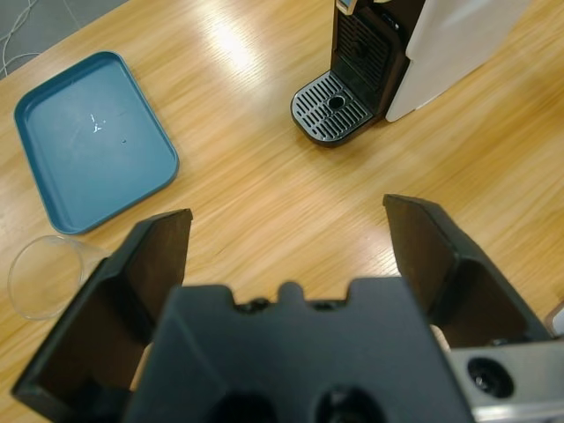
- estimated 3D distance, the surface at column 335, row 109 to the blue tray at column 92, row 136: 313 mm
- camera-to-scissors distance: not in view
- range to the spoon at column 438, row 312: no spoon in view
- the surface at column 208, row 301 to the surface at column 451, row 15 dist: 271 mm
- the coffee machine at column 414, row 45 depth estimate: 208 mm
- the surface at column 186, row 48 z distance from camera: 367 mm
